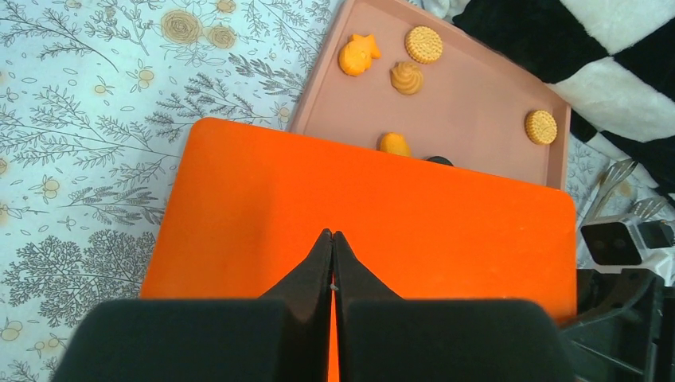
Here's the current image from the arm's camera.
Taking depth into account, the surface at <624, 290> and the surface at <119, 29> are 502 millimetres apart.
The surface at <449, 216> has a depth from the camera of 244 millimetres.
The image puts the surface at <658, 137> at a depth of 427 millimetres.
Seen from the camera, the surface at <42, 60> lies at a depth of 307 millimetres.
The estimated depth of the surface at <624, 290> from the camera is 261 millimetres.
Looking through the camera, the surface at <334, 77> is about 378 millimetres away.
